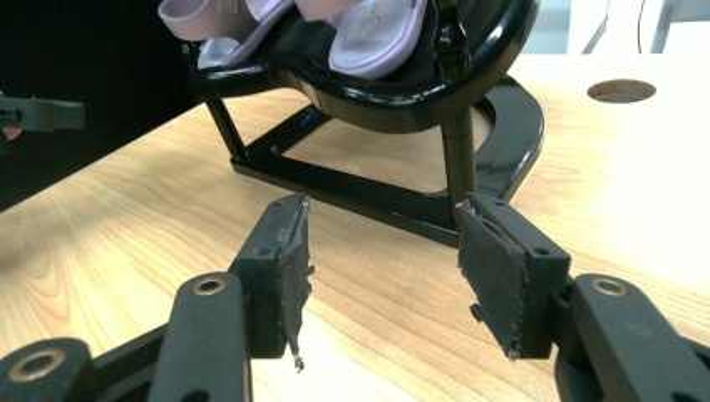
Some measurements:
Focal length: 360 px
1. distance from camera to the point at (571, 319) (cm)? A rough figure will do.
7cm
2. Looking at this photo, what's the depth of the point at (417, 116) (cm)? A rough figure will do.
17cm
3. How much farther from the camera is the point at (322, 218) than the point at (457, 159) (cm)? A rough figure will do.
9cm
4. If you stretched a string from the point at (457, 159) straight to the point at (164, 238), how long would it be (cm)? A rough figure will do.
26cm
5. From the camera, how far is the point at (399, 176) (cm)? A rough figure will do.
30cm
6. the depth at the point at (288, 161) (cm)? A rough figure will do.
34cm
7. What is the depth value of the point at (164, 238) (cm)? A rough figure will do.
31cm
